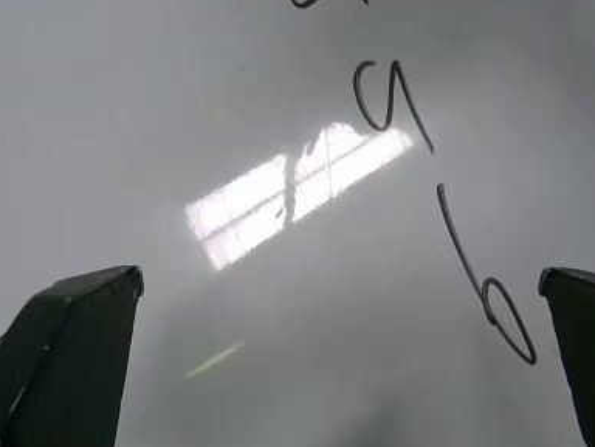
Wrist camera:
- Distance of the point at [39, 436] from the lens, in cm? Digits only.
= 6.4
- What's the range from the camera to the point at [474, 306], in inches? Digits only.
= 7.4
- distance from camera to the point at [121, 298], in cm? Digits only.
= 9.4
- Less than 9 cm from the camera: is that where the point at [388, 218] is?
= nope
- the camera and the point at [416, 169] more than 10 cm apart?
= yep
